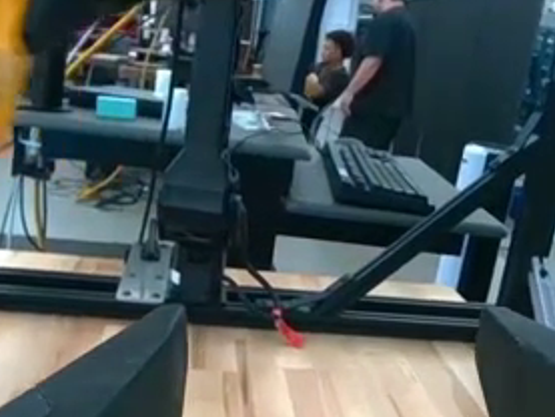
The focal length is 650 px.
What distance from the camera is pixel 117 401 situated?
0.072 meters

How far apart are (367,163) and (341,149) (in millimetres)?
114

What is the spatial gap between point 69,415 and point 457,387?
597 mm

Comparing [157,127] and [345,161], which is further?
[345,161]

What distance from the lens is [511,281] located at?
71.5cm

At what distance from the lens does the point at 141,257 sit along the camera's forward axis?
0.762 metres

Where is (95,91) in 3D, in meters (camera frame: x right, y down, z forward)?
(-0.301, -0.193, 1.071)

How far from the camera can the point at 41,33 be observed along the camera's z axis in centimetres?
22.0

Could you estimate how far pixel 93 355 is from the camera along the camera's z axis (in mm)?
84

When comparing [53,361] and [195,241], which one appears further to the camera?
[195,241]

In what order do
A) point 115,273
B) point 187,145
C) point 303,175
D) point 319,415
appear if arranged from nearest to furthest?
point 319,415
point 187,145
point 115,273
point 303,175

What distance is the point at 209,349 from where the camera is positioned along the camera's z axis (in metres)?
0.629

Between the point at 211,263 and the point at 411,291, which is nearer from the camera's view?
the point at 211,263

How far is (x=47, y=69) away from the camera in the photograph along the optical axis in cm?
99.5

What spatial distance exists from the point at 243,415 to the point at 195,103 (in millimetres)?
296

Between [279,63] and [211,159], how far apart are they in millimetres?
399

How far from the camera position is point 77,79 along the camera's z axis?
1108 mm

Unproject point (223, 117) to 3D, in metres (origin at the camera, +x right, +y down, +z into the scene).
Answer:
(-0.053, -0.089, 0.634)

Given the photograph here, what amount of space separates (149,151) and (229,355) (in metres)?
0.450

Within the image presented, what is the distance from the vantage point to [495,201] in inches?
27.06

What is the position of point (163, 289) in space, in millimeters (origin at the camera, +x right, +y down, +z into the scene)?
(-123, 87, 693)

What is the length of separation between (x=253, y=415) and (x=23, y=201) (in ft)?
2.472

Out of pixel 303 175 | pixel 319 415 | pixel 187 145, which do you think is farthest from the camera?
pixel 303 175
